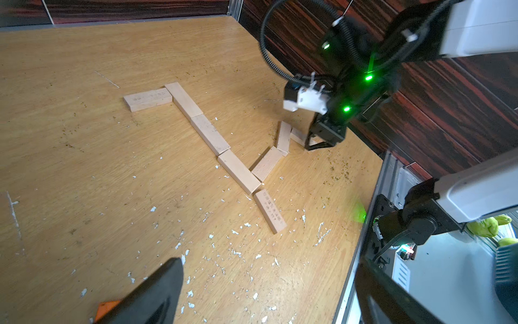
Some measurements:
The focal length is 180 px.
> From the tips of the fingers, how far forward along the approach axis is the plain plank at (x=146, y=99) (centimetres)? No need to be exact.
29
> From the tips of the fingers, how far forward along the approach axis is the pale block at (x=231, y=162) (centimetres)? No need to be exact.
24
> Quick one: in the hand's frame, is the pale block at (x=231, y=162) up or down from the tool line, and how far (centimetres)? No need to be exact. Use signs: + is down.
6
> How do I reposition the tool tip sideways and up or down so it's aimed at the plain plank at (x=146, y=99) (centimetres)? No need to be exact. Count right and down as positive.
-22, -4
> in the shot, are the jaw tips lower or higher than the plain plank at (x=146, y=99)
lower
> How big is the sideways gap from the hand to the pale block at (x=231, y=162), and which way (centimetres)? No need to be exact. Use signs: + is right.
-6
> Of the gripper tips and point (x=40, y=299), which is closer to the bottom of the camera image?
point (x=40, y=299)
